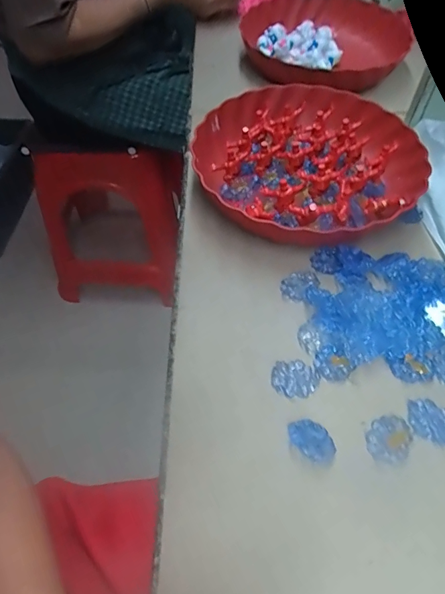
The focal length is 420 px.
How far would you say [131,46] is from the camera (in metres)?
0.76

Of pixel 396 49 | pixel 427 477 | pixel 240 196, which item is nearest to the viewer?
pixel 427 477

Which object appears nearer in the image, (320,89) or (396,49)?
(320,89)

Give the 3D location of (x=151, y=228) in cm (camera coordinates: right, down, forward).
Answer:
(-18.3, -17.6, 109.7)

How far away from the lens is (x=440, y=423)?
1.078ft

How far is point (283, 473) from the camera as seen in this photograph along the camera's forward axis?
312 mm

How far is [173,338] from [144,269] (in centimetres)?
82.9

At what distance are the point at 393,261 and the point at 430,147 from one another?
0.581 ft

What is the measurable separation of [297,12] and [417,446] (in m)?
0.66

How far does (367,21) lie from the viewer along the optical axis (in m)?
0.66

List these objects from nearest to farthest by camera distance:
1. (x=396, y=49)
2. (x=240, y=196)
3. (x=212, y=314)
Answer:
(x=212, y=314)
(x=240, y=196)
(x=396, y=49)

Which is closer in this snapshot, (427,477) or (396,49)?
(427,477)

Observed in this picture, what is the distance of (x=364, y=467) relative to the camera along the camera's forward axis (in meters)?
0.31

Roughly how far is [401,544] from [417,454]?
0.203 feet

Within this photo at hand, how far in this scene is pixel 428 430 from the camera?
1.069 ft

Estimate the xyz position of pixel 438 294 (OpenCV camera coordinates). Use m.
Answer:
(0.189, -0.002, 0.371)

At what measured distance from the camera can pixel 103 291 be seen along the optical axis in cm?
123.2

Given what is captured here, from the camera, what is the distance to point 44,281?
189.9cm

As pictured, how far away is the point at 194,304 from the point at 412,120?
0.35 m

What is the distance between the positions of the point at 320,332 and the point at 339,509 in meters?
0.14

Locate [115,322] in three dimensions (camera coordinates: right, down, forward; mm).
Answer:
(-327, 79, 1295)

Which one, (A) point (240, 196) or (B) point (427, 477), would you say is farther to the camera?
(A) point (240, 196)

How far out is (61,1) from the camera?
23.21 inches
